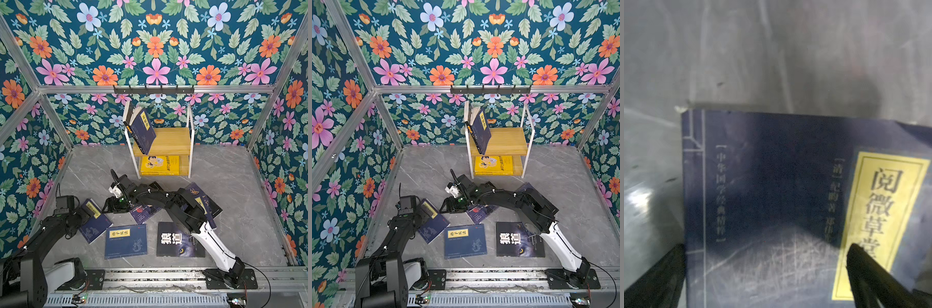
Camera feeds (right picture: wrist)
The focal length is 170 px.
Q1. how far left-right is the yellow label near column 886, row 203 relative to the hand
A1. right by 6.1 cm

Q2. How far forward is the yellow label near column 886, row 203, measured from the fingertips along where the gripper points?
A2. 0.7 cm

